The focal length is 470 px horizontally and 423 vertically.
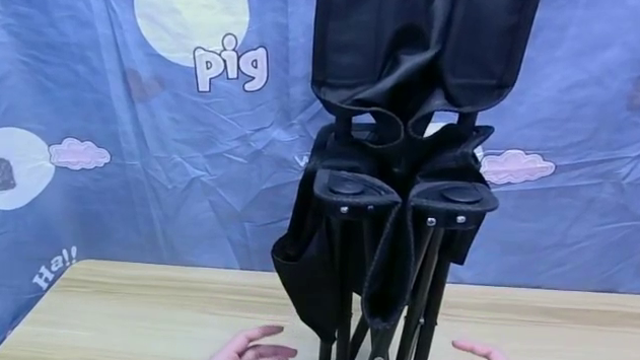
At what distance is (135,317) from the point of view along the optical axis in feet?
2.142

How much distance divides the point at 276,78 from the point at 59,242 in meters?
0.470

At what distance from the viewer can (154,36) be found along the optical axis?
0.582 meters

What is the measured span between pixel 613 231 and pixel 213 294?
584 mm

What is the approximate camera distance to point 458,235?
377mm

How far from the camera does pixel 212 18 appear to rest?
0.585 m

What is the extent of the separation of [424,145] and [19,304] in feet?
2.165

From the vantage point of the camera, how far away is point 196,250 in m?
0.765

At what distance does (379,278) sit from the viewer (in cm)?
33.5

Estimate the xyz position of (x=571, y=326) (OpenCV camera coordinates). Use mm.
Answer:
(324, 214, 637)

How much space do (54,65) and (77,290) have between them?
0.376 meters

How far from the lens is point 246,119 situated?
0.654 metres

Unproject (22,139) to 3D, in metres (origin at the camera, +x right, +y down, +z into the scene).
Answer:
(-0.422, -0.066, 0.632)

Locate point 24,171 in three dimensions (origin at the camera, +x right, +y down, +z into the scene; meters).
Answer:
(-0.429, -0.015, 0.643)

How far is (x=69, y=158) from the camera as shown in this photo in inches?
26.40

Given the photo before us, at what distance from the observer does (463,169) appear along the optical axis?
1.239 ft
